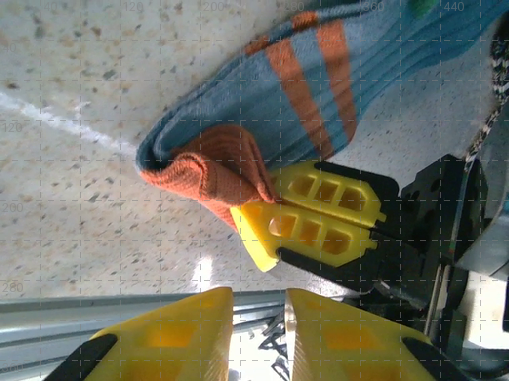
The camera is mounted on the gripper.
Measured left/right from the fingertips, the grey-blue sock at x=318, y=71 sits 2.4 centimeters to the right.
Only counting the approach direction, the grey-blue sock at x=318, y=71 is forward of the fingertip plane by 6.9 centimeters.
